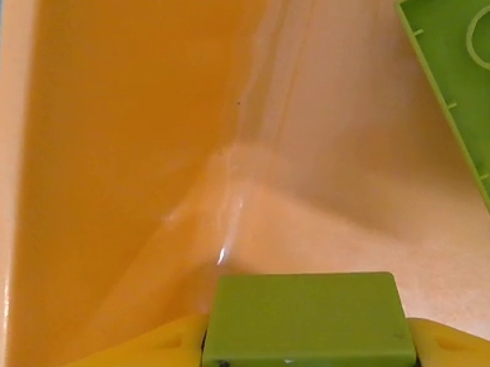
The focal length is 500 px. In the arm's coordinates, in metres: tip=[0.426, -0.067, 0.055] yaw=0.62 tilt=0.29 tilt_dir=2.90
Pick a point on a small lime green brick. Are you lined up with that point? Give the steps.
Small lime green brick: pixel (304, 323)
Going straight down, the gripper lands at: (310, 343)
Gap right in the image ≈ 0.002 m
Gap up in the image ≈ 0.013 m
Image right, in the arm's axes = (cos(yaw), sin(yaw)) = (cos(0.62), sin(0.62)) = (0.814, 0.581)
Image up, in the arm's axes = (-sin(yaw), cos(yaw)) = (-0.581, 0.814)
Move = gap right × image right + gap up × image up = 0.002 × (0.814, 0.581) + 0.013 × (-0.581, 0.814) = (-0.006, 0.012) m
New position = tip + move = (0.426, -0.067) + (-0.006, 0.012) = (0.420, -0.055) m
Distance to move = √((-0.006)² + 0.012²) = 0.013 m
Lined up (within 0.02 m)? 0.013 < 0.02, so yes
